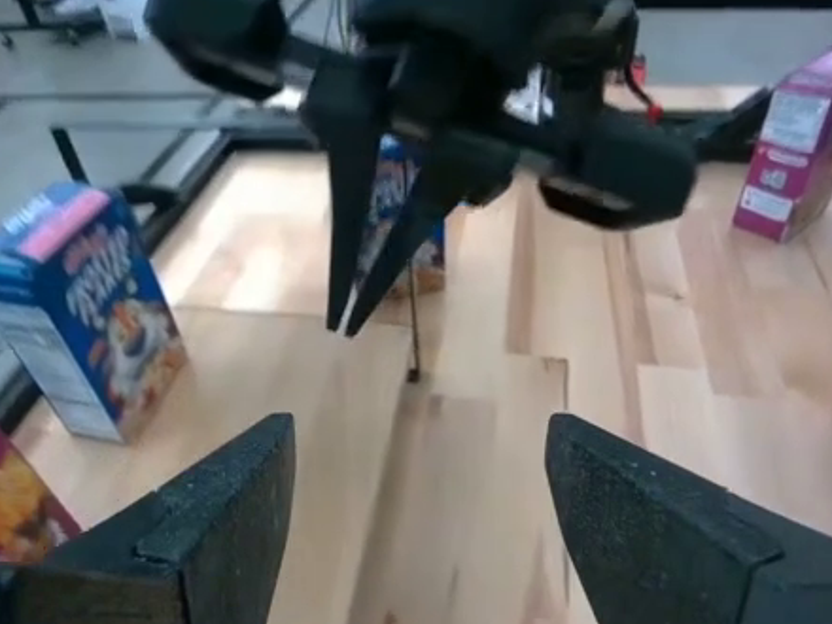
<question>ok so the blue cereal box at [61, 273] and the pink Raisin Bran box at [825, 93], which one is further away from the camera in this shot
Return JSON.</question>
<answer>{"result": "pink Raisin Bran box"}</answer>
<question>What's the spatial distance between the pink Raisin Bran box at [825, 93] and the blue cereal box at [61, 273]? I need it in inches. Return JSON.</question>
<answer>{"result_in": 19.2}</answer>
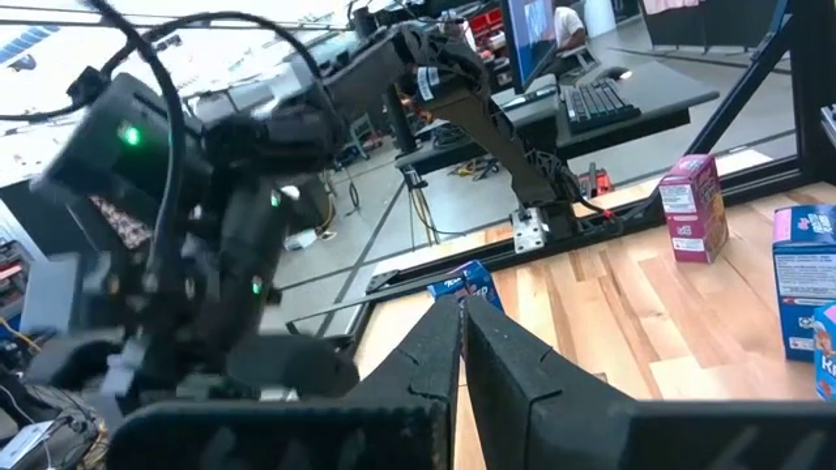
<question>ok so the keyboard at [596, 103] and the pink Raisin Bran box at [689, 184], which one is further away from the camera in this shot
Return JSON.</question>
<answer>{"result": "keyboard"}</answer>
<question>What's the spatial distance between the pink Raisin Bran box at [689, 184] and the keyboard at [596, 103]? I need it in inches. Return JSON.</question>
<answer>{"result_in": 27.0}</answer>
